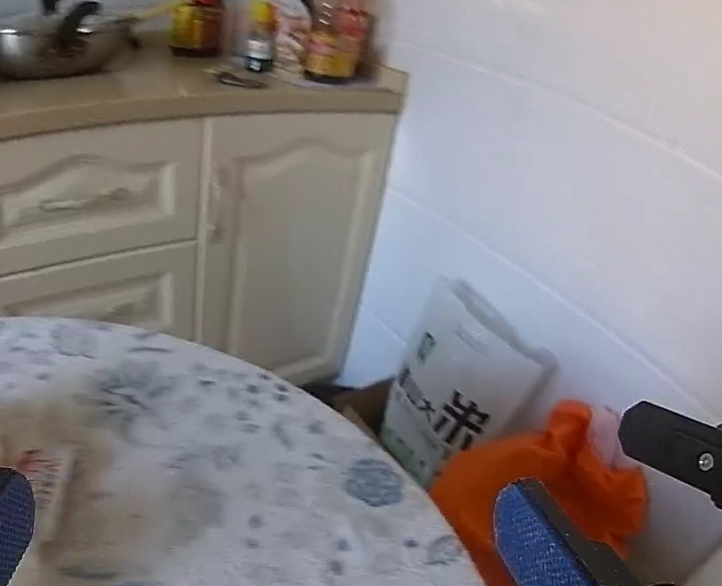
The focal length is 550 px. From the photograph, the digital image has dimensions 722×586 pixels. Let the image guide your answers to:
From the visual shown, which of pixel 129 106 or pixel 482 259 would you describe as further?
pixel 482 259

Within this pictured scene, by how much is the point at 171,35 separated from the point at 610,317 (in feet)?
3.484

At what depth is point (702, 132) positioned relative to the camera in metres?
0.651

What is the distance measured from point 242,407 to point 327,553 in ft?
0.421

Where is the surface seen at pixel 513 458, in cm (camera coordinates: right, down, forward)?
(23.3, 24.0, 79.1)

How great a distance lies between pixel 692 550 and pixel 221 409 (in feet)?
2.695

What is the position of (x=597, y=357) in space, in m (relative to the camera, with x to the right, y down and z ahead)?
(0.392, 0.100, 0.863)

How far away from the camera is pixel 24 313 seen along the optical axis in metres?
0.801

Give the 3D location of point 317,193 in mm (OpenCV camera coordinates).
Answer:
(-81, -193, 1080)

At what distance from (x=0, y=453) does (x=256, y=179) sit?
29.84 inches

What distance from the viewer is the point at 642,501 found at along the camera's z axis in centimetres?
76.1

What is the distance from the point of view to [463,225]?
1035 mm

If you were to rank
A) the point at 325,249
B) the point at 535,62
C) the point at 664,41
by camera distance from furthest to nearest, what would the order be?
1. the point at 325,249
2. the point at 535,62
3. the point at 664,41

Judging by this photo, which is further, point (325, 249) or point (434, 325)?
point (325, 249)

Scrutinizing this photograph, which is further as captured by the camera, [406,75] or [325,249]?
[325,249]

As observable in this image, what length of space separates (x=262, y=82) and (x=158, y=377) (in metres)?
0.715

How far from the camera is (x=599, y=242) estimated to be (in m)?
0.825

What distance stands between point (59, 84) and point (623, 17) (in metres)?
0.895

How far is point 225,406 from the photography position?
38.1cm

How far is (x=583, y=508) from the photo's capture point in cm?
80.0

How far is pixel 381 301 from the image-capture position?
1265mm

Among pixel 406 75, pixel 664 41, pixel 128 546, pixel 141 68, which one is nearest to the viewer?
pixel 128 546

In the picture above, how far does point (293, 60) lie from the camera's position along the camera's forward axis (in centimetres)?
102.0
